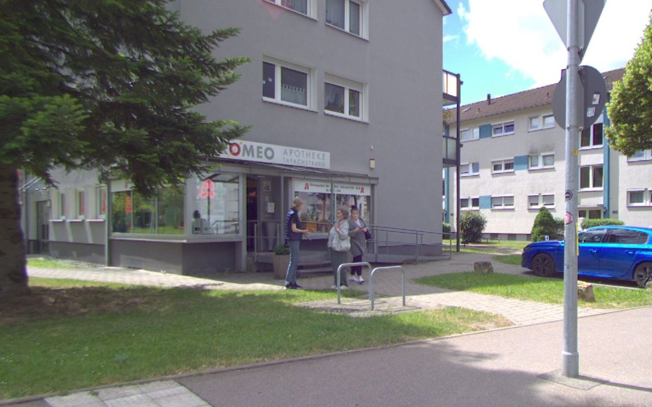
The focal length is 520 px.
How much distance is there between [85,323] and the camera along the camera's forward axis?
6871mm

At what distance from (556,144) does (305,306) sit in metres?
30.4

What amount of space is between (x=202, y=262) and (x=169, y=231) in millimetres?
1127

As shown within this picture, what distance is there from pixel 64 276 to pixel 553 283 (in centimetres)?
1153

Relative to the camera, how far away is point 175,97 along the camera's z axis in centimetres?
830

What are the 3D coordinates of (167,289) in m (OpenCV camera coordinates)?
(-2.99, 1.60, 10.28)

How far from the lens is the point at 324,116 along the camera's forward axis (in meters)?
16.8

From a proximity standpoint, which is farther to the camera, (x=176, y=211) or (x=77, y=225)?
(x=77, y=225)

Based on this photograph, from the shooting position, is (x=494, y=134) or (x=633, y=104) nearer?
(x=633, y=104)

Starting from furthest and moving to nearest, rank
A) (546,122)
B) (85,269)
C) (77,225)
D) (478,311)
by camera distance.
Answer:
1. (546,122)
2. (77,225)
3. (85,269)
4. (478,311)

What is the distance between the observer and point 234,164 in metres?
14.0

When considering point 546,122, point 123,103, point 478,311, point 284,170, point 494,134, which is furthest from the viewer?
point 494,134

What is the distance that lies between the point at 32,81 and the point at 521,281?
986cm

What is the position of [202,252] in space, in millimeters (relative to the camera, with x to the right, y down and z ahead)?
(-3144, 1239, 13830)

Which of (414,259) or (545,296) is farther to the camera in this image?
(414,259)

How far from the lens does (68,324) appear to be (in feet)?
22.1

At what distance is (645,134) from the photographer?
23511mm

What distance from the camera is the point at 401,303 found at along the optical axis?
29.2ft

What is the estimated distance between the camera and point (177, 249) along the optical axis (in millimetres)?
13660

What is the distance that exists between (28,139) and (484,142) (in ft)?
120

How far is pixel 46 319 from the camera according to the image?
24.1 feet

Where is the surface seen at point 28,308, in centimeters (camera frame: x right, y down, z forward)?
(-437, 152, 817)

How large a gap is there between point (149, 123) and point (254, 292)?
11.1 feet
